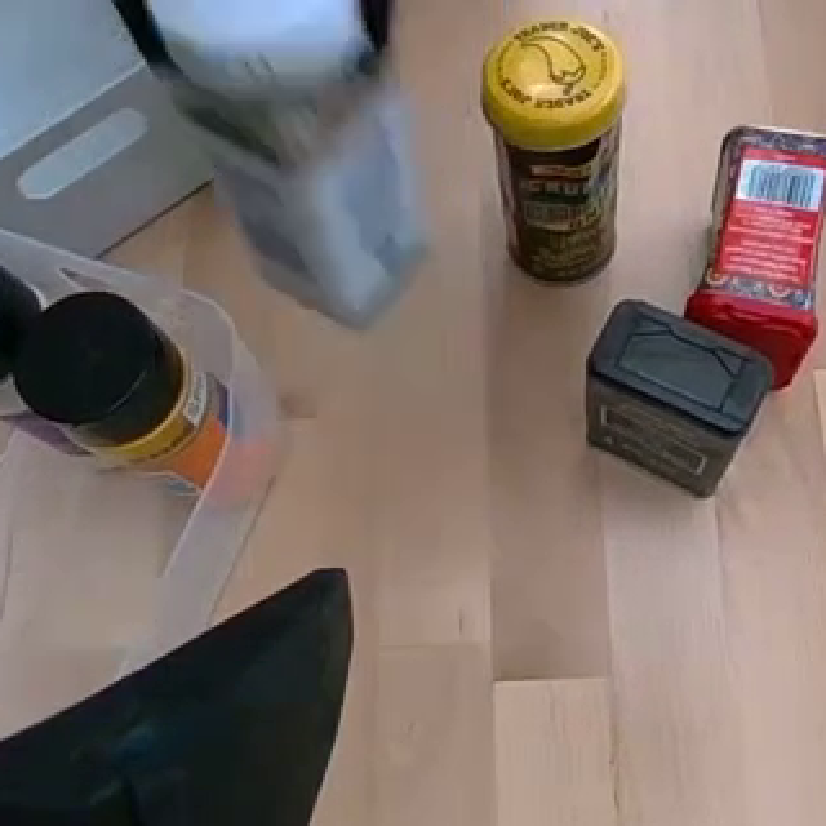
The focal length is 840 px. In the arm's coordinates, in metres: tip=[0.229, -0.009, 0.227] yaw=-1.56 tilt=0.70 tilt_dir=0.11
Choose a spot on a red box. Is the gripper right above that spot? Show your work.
Red box: pixel (770, 218)
Going straight down, the gripper lands at: (598, 708)
Offset right in the image ≈ 0.069 m
Offset up in the image ≈ 0.168 m
Image right, in the arm's axes = (cos(yaw), sin(yaw)) = (cos(-1.56), sin(-1.56)) = (0.011, -1.000)
Image up, in the arm's axes = (-sin(yaw), cos(yaw)) = (1.000, 0.011)
Move = offset right × image right + offset up × image up = 0.069 × (0.011, -1.000) + 0.168 × (1.000, 0.011) = (0.169, -0.067) m
New position = tip + move = (0.229, -0.009) + (0.169, -0.067) = (0.398, -0.076) m
Length of the move = √(0.169² + (-0.067)²) = 0.182 m
Lined up (within 0.02 m)? 0.182 ≥ 0.02, so no
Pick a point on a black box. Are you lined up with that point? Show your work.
Black box: pixel (677, 396)
Going straight down, the gripper lands at: (598, 708)
Offset right in the image ≈ 0.029 m
Offset up in the image ≈ 0.095 m
Image right, in the arm's axes = (cos(yaw), sin(yaw)) = (cos(-1.56), sin(-1.56)) = (0.011, -1.000)
Image up, in the arm's axes = (-sin(yaw), cos(yaw)) = (1.000, 0.011)
Move = offset right × image right + offset up × image up = 0.029 × (0.011, -1.000) + 0.095 × (1.000, 0.011) = (0.095, -0.028) m
New position = tip + move = (0.229, -0.009) + (0.095, -0.028) = (0.324, -0.037) m
Length of the move = √(0.095² + (-0.028)²) = 0.099 m
Lined up (within 0.02 m)? 0.099 ≥ 0.02, so no
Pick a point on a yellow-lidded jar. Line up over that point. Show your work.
Yellow-lidded jar: pixel (556, 140)
Going straight down, the gripper lands at: (598, 708)
Offset right in the image ≈ -0.008 m
Offset up in the image ≈ 0.179 m
Image right, in the arm's axes = (cos(yaw), sin(yaw)) = (cos(-1.56), sin(-1.56)) = (0.011, -1.000)
Image up, in the arm's axes = (-sin(yaw), cos(yaw)) = (1.000, 0.011)
Move = offset right × image right + offset up × image up = -0.008 × (0.011, -1.000) + 0.179 × (1.000, 0.011) = (0.179, 0.010) m
New position = tip + move = (0.229, -0.009) + (0.179, 0.010) = (0.408, 0.001) m
Length of the move = √(0.179² + 0.010²) = 0.179 m
Lined up already (within 0.02 m)? 0.179 ≥ 0.02, so no
